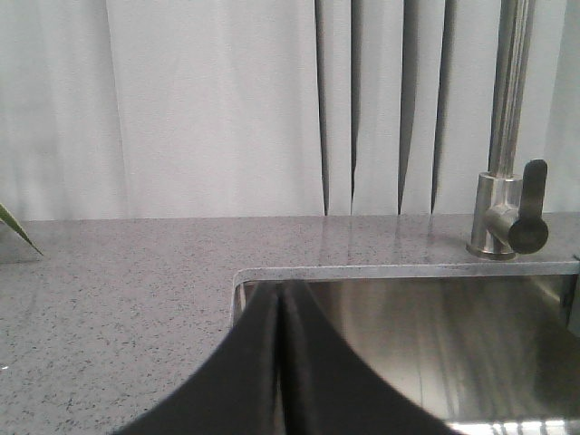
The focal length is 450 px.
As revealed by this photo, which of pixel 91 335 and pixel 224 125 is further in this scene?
pixel 224 125

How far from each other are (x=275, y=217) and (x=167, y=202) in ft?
0.498

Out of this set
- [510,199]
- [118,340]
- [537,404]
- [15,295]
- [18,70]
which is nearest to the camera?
[118,340]

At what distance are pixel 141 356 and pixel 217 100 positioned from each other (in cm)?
36.2

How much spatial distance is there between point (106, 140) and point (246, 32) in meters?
0.232

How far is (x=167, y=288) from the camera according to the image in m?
0.428

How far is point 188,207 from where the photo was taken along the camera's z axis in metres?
0.629

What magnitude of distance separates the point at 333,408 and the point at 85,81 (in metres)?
0.594

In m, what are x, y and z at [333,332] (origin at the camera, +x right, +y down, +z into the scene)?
(0.011, 0.027, 0.089)

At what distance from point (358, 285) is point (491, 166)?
0.645 ft

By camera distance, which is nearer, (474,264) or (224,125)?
(474,264)

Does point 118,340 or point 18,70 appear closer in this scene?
point 118,340

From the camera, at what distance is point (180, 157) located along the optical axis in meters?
0.609

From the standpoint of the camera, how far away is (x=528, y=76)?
0.588 m

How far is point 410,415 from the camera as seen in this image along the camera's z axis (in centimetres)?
6.2

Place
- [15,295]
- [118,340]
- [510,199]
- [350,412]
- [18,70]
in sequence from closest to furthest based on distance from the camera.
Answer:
[350,412], [118,340], [15,295], [510,199], [18,70]

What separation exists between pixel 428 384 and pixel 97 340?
1.209 ft

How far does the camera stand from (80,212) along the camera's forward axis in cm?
62.4

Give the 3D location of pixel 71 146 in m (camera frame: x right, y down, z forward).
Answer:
(-0.271, -0.068, 0.598)

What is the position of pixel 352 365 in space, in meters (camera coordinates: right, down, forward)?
(0.013, 0.029, 0.077)

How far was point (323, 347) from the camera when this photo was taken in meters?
0.083

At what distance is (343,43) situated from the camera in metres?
0.577

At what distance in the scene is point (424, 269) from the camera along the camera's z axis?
48.3cm
